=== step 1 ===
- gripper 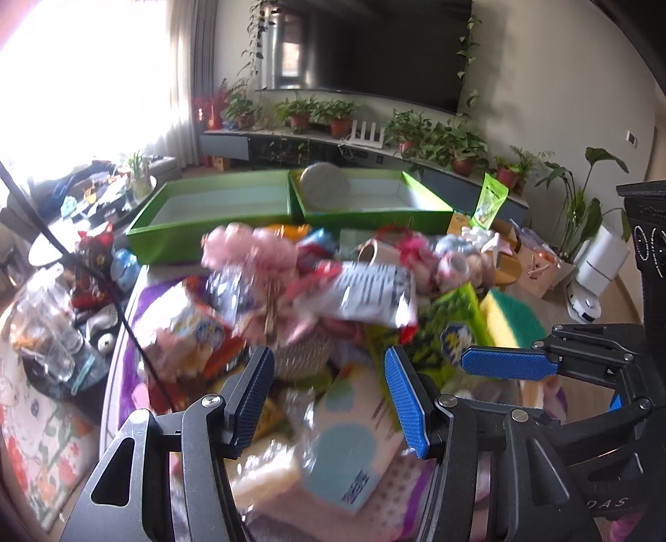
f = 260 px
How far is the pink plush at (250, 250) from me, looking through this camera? About 21.1 cm.
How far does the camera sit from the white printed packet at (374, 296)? About 20.8 cm.
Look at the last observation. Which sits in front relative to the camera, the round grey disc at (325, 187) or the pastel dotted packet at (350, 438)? The pastel dotted packet.
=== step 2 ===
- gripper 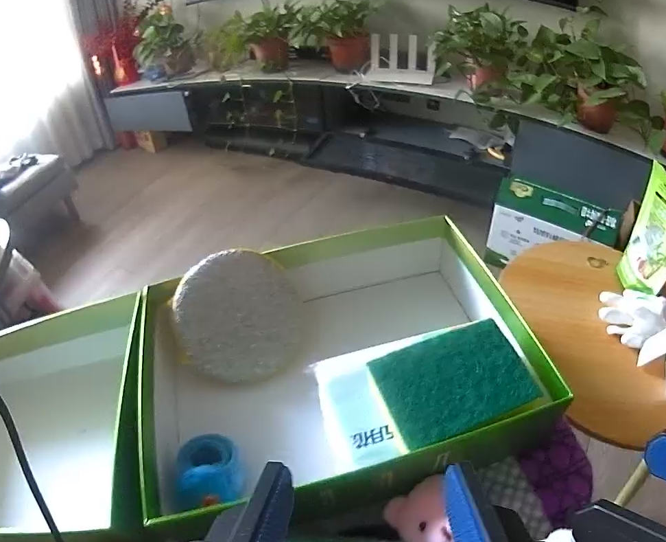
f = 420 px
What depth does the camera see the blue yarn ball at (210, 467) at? About 23.9 cm.
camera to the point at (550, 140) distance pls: About 109.2 cm.
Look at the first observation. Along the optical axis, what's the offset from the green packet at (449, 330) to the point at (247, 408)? About -14.3 cm.
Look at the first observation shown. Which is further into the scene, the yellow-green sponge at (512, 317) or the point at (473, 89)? The point at (473, 89).
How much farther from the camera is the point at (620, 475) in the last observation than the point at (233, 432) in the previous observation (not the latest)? 61.6 cm.
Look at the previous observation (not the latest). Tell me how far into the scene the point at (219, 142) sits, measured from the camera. About 190.8 cm.
